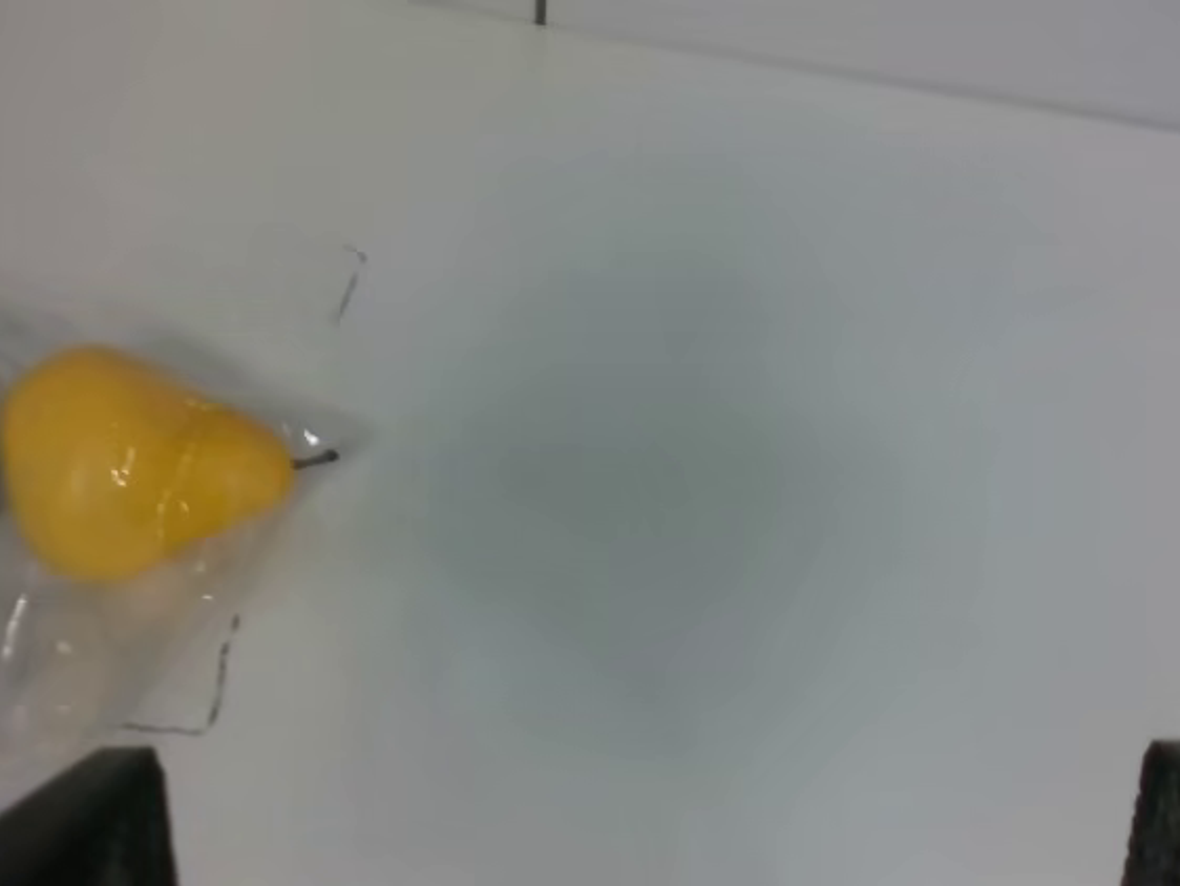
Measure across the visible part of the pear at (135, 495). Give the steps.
Real size: about 7.3 cm
Endpoints: (94, 580), (188, 388)
Apparent size = sqrt((188 - 94)^2 + (580 - 388)^2) = 214 px
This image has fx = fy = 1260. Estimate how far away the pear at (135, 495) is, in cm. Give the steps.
Distance = focal length * real size / apparent size = 1260 * 7.3 / 214 = 43.0 cm
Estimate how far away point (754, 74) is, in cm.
59.9
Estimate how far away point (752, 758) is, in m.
0.417
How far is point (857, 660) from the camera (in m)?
0.439
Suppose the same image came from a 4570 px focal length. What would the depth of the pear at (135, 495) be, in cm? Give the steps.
Distance = focal length * real size / apparent size = 4570 * 7.3 / 214 = 155.9 cm
